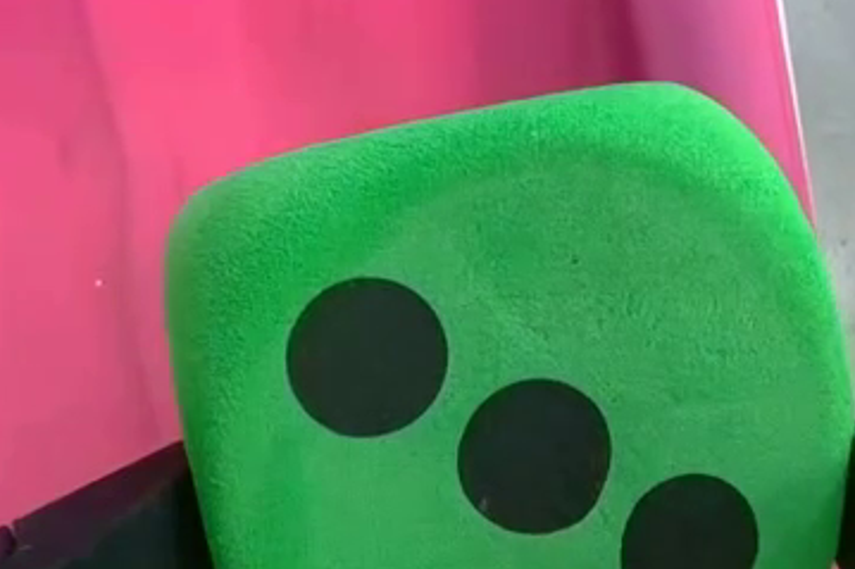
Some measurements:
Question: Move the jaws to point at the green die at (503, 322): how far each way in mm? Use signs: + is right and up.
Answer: (-7, +27)

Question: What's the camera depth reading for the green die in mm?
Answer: 84

